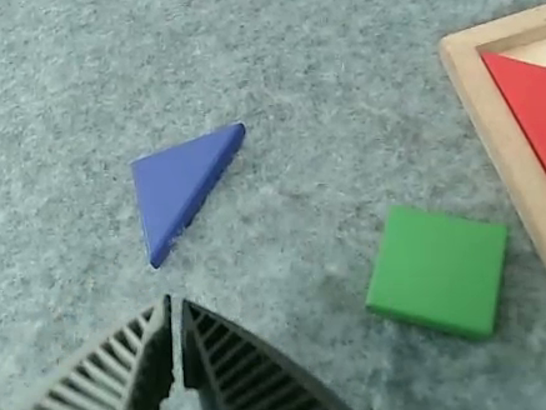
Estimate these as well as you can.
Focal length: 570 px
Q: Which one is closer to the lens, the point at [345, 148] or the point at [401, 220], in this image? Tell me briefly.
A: The point at [401, 220] is nearer the lens.
